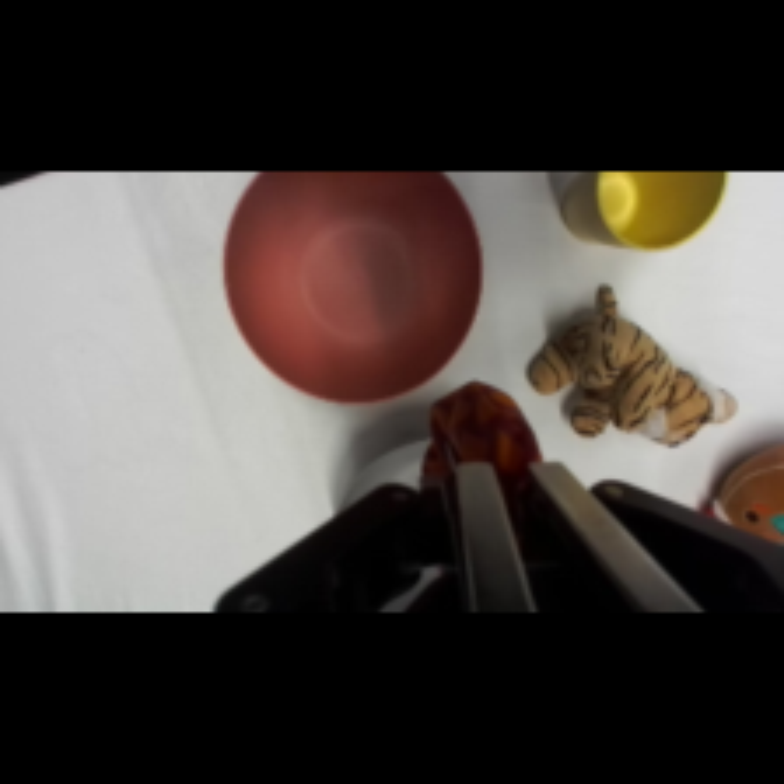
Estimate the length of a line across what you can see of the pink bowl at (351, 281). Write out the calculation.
Real span ~ 17.3 cm
Edges: (229, 287), (477, 287)
Apparent span = 477 - 229 = 248 px
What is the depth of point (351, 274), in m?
0.34
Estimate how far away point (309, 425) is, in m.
0.37
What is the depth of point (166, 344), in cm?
35.5
